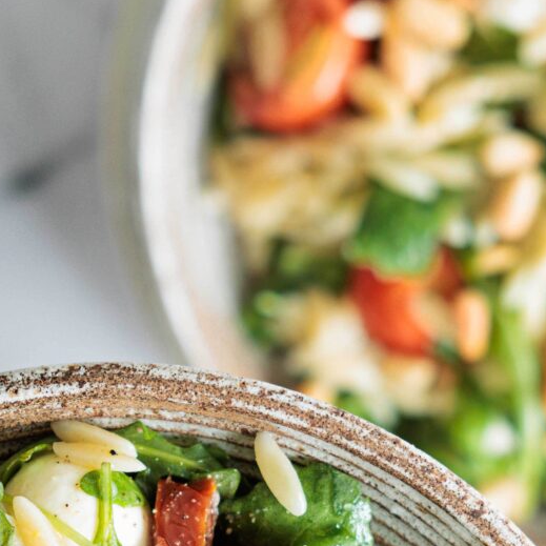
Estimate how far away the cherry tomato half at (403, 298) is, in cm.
59.7
